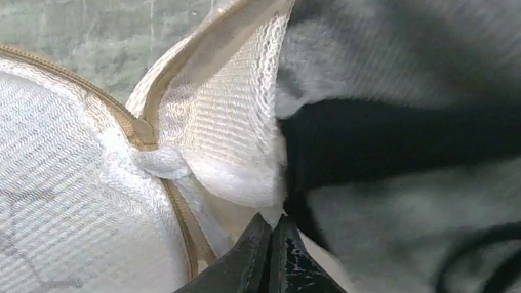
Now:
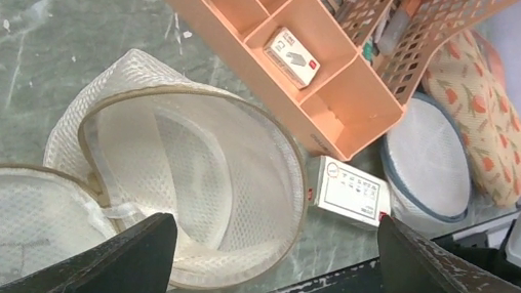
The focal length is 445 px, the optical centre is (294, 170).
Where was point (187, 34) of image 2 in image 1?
out of view
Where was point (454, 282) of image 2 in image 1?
on the gripper
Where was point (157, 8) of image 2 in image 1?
out of view
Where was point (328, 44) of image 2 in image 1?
out of view
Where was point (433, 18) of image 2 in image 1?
out of view
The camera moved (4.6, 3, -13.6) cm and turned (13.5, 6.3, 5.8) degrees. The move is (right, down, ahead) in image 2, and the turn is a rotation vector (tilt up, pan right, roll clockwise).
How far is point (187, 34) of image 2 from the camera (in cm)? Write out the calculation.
In image 1: out of view, so can't triangulate
Depth ≈ 41.0 cm
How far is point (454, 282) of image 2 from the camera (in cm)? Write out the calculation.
In image 1: it moves with the camera, so can't triangulate
Depth ≈ 8.8 cm
